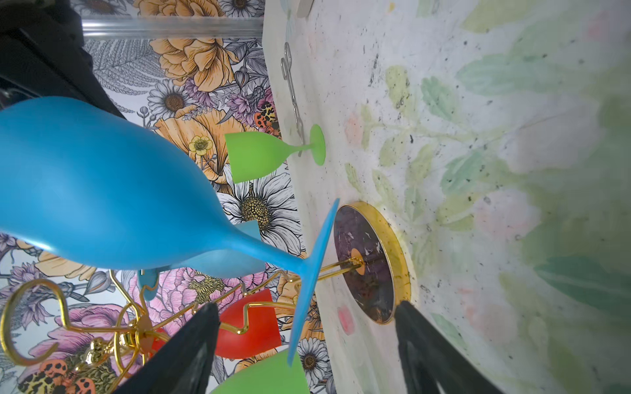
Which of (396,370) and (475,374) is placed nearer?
(475,374)

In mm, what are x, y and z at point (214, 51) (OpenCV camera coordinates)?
(-301, -420, 720)

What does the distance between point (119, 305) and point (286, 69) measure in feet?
2.295

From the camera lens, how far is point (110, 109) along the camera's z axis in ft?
0.496

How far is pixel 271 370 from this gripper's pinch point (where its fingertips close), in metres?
0.104

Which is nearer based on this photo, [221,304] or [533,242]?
[533,242]

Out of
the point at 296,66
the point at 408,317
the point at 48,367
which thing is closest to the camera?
the point at 408,317

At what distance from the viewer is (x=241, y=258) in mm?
330

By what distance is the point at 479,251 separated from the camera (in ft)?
0.544

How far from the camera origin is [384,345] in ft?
1.080

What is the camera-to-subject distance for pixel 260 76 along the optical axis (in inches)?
29.57

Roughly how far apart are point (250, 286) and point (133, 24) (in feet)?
2.595

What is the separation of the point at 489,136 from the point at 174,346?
0.195 metres

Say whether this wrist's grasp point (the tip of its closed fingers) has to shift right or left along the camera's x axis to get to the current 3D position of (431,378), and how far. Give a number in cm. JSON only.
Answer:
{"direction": "right", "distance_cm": 4.5}

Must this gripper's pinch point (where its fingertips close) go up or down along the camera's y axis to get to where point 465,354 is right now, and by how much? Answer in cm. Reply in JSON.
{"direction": "down", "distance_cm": 8.5}

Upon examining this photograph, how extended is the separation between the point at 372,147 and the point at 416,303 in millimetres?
170

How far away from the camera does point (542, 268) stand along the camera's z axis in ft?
0.433

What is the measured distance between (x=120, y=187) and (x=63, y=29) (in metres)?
0.114

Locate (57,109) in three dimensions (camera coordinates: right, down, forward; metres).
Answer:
(-0.125, -0.037, 0.110)

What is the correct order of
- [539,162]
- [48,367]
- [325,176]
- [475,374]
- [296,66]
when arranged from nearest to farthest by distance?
[475,374] < [539,162] < [325,176] < [296,66] < [48,367]

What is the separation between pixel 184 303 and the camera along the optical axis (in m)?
0.609

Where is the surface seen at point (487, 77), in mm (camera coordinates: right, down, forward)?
(114, -66, 140)

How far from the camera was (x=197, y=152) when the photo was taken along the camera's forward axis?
66.6cm

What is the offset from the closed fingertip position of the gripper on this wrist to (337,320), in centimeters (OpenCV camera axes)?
(7.0, 23.9, 43.0)

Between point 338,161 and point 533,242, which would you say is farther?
point 338,161

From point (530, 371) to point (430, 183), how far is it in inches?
5.30

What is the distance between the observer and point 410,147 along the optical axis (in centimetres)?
21.1
